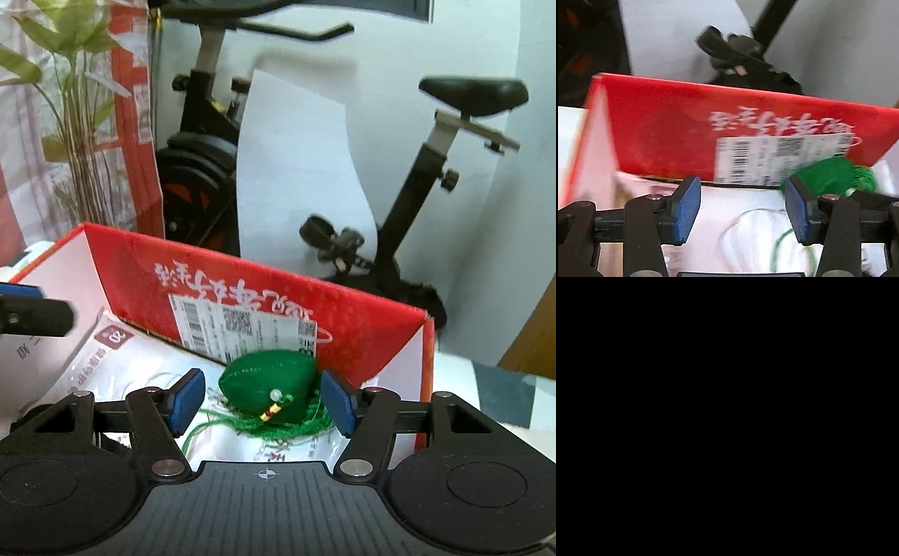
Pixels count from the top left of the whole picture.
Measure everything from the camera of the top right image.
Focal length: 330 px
* **camera-to-pouch located at (831, 176) distance (centimetres):** 29.0
* **pixel (643, 76) depth (centimetres):** 69.5
* **pixel (633, 83) depth (centimetres):** 23.3
* **depth offset pixel (882, 24) relative to pixel (887, 125) (centimetres):** 47.4
* **farther item, pixel (730, 129) vs pixel (660, 210):** pixel (730, 129)
* **viewer distance to pixel (640, 163) (centimetres):** 29.3
